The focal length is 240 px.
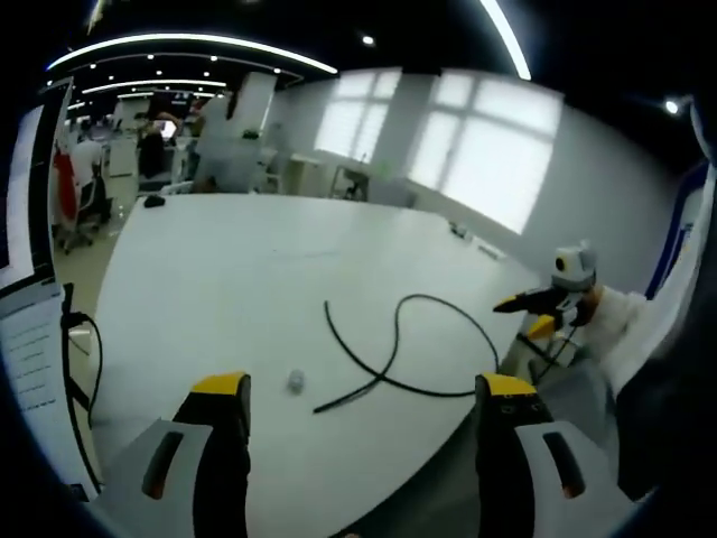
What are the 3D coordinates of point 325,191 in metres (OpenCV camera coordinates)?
(-0.582, -1.249, 3.547)

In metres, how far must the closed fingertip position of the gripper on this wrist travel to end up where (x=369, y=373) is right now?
0.285

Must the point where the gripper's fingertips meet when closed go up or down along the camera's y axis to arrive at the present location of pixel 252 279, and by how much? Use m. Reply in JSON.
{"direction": "up", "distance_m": 0.039}

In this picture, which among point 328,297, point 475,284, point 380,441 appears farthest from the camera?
point 475,284

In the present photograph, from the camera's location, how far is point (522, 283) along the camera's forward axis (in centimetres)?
120.6

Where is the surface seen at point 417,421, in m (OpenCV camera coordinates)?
(0.085, 0.235, 0.309)

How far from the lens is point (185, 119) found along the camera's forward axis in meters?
3.379

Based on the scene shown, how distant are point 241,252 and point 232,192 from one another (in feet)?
3.100

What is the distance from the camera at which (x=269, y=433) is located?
0.759 ft

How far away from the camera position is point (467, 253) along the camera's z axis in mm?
1299

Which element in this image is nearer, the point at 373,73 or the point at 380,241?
the point at 380,241

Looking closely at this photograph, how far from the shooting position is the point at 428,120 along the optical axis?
2455 mm

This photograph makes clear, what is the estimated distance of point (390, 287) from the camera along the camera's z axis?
65.9 centimetres

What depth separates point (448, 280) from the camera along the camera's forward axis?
0.838 metres

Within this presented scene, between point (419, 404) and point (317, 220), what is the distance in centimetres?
81.3

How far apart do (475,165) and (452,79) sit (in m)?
1.253

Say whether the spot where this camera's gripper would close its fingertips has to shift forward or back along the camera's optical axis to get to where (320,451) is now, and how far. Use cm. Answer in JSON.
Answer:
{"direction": "forward", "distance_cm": 11.8}

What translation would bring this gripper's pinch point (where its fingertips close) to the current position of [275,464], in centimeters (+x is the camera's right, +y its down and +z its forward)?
(-10.7, 17.0, 8.1)

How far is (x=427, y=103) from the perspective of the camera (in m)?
2.404

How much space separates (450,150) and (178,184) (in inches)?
104.83

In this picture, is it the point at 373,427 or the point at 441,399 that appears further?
the point at 441,399

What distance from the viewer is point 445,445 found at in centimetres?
29.3

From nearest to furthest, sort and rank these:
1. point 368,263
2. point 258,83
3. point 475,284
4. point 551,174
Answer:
point 368,263
point 475,284
point 551,174
point 258,83

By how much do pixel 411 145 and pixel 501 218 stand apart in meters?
1.449

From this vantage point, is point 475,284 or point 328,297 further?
point 475,284

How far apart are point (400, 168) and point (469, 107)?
1238 millimetres

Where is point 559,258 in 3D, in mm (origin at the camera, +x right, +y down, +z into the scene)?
(317, -20, 284)
